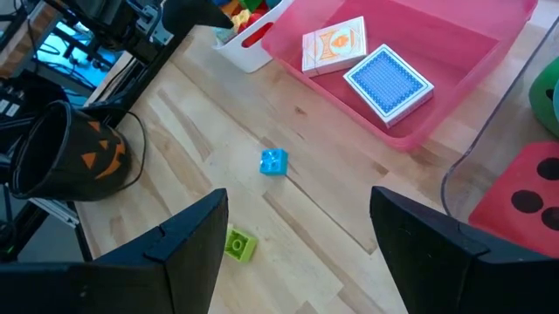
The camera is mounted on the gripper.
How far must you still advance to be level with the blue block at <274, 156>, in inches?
10
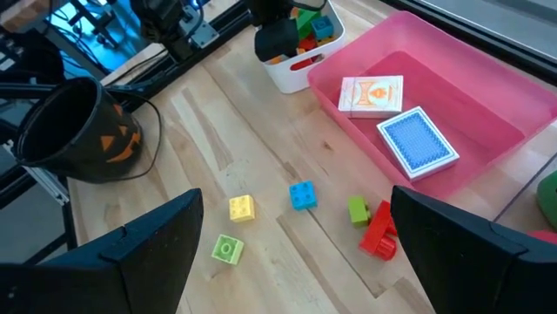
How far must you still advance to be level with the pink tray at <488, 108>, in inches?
11
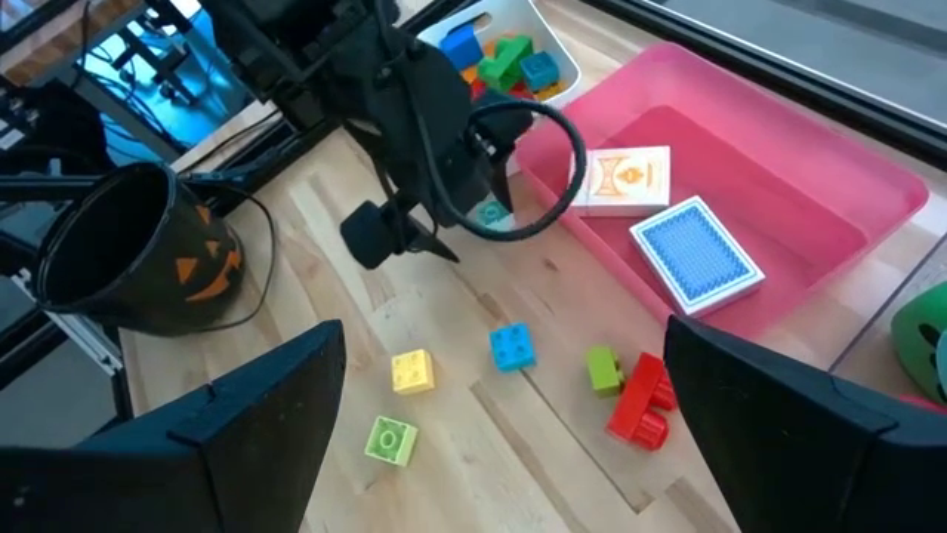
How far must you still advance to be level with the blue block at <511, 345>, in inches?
10
